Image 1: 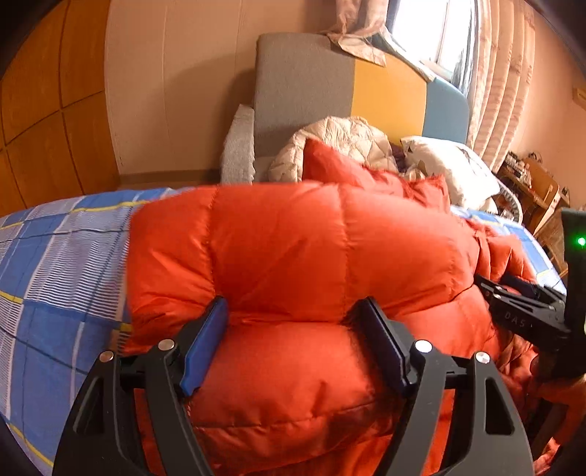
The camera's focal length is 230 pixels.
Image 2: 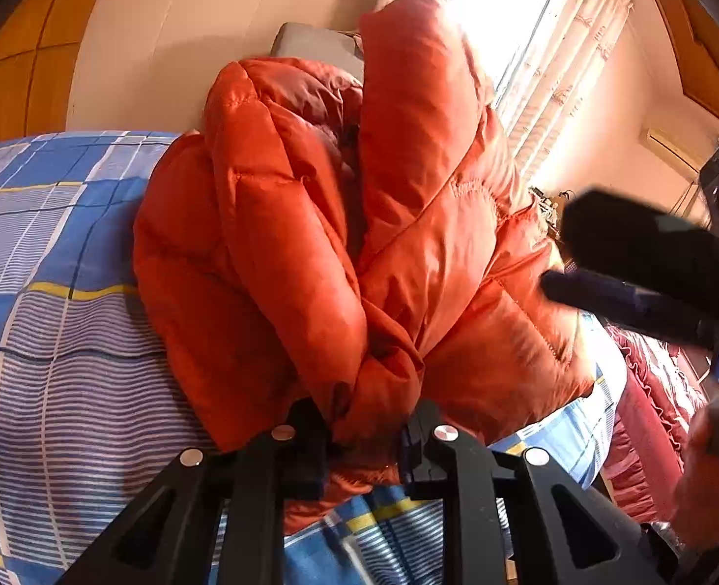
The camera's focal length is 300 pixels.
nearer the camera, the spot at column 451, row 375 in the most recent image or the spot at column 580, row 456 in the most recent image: The spot at column 451, row 375 in the most recent image.
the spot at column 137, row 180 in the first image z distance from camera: 114.4 cm.
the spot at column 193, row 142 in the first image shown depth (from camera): 105.9 cm.
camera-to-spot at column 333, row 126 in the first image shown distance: 61.5 cm.
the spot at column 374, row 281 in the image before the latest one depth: 11.2 cm.
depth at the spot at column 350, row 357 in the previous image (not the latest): 8.7 cm.
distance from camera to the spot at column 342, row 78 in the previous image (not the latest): 67.5 cm.
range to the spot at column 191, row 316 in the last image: 11.8 cm.
